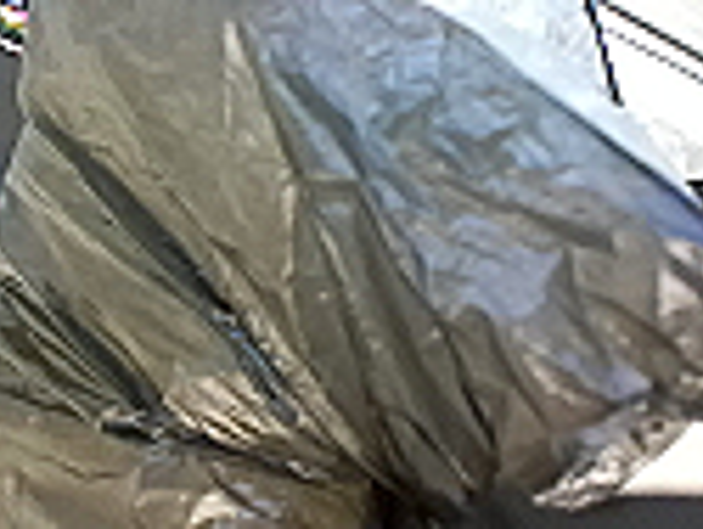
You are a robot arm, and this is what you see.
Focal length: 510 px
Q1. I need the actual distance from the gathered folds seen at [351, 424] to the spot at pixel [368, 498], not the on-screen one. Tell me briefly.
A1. roughly 2.3 cm

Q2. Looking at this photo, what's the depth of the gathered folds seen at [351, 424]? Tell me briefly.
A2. 13.7 cm or so.

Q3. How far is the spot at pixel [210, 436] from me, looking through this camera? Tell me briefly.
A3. Around 13.9 cm.

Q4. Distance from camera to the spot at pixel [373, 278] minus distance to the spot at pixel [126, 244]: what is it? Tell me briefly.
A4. Looks like -2.1 cm.

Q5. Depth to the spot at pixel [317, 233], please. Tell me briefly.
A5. 13.3 cm or so.

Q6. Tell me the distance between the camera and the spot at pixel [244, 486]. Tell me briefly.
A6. Around 13.5 cm.

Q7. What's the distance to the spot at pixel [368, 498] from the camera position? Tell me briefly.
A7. 14.2 cm.

